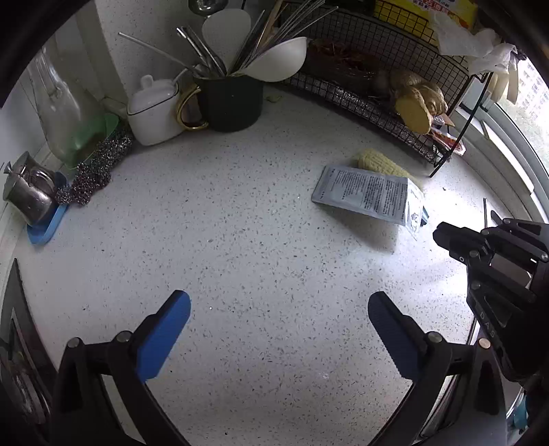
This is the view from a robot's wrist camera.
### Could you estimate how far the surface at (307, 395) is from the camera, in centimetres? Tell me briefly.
The z-distance from the camera to the surface at (307, 395) is 14.1 cm.

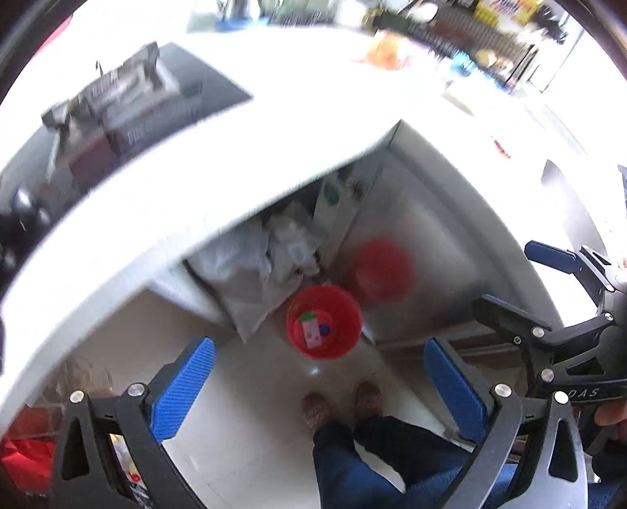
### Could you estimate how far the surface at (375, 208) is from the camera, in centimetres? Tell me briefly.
The z-distance from the camera to the surface at (375, 208) is 39.7 cm.

